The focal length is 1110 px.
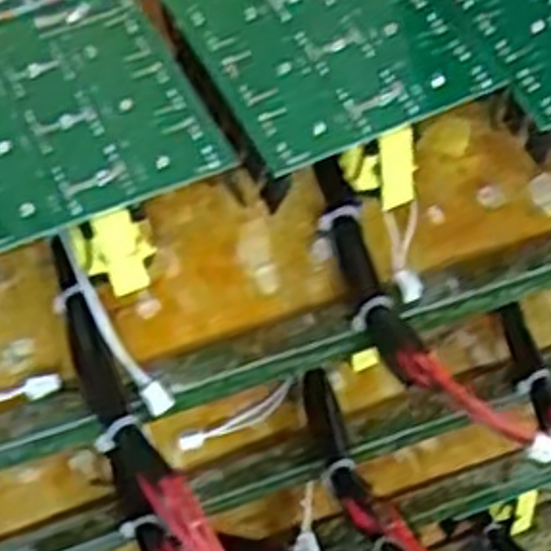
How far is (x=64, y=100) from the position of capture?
57.5 centimetres

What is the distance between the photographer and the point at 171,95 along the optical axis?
566 mm

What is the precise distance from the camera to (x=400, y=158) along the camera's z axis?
55.9 cm

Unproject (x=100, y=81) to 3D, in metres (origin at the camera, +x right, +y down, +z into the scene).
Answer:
(-0.084, -0.094, 0.581)

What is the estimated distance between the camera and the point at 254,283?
0.575 m

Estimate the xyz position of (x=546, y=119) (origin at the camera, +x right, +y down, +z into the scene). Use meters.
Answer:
(0.134, -0.077, 0.549)

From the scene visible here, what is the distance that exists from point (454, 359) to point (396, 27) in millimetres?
213

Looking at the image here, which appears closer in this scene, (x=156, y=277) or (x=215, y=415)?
(x=156, y=277)

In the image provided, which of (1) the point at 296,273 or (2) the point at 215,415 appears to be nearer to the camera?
(1) the point at 296,273

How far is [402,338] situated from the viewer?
0.501 m

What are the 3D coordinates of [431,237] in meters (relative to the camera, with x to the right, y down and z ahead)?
(0.083, -0.020, 0.590)

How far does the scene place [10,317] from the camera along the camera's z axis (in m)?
0.571

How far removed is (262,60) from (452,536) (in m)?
0.421

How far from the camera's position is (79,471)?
0.642 m

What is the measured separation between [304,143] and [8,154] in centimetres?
13.8

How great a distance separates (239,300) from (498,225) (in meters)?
0.143

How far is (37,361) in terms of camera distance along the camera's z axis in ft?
1.812

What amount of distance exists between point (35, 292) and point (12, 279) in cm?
1.4

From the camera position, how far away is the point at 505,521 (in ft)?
2.764

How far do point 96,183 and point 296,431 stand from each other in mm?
213
